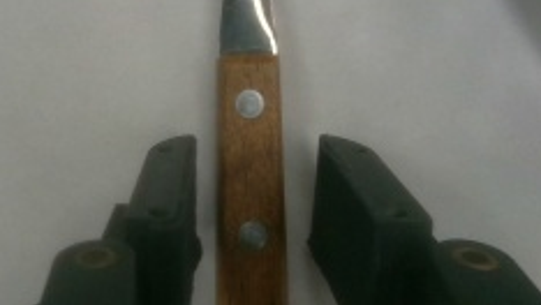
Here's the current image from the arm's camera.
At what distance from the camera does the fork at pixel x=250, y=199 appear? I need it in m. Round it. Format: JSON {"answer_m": 0.09}
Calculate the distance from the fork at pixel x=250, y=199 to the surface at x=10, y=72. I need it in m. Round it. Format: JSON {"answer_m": 0.07}
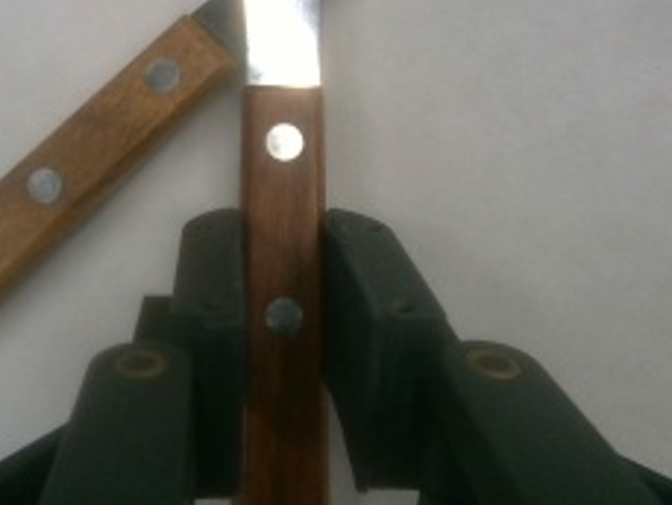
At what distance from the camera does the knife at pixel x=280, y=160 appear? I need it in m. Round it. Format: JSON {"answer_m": 0.09}
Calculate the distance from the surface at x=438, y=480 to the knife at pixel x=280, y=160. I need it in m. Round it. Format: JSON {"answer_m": 0.04}
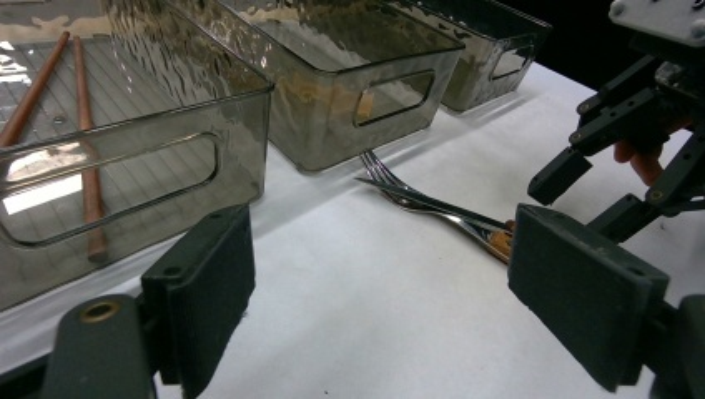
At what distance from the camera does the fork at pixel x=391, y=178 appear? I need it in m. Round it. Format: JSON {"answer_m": 0.26}
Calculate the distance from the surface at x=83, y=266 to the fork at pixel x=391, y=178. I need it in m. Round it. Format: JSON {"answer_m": 0.19}
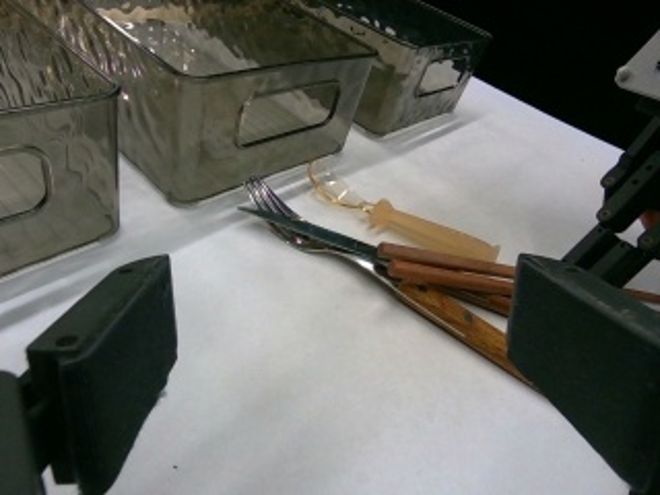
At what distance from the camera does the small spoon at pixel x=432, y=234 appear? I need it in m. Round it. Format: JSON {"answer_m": 0.27}
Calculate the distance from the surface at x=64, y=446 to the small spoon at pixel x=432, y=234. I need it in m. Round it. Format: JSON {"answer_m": 0.24}
